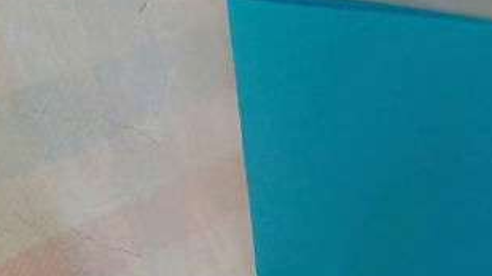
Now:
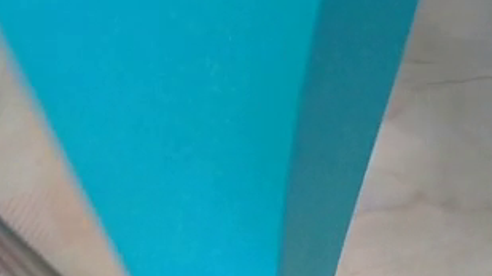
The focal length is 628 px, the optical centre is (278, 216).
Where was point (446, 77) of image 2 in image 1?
out of view
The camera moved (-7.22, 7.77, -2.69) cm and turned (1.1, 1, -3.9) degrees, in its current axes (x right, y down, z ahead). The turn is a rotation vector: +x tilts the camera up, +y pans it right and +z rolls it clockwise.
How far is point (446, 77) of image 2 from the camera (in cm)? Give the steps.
Match in image 1: out of view, so can't triangulate
Depth by eye ~ 17.6 cm
